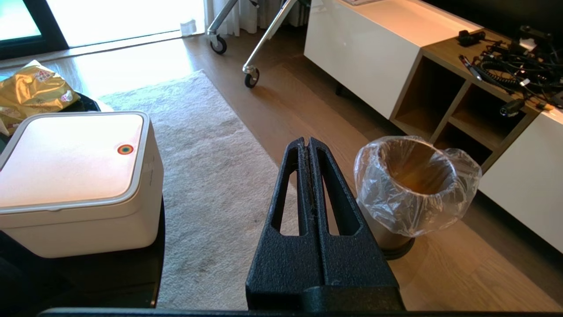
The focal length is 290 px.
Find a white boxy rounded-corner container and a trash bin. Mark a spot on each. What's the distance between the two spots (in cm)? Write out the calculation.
White boxy rounded-corner container: at (82, 171), depth ≈ 30.4 cm
Trash bin: at (417, 179), depth ≈ 81.2 cm
Difference in the image plane ≈ 59.3 cm
Depth difference = 81.2 − 30.4 = 50.8 cm
Distance = √(difference in the image plane² + depth difference²) = √(59.3² + 50.8²) = 78.1 cm
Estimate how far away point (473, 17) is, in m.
1.13
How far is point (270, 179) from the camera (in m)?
1.06
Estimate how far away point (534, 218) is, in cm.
82.7
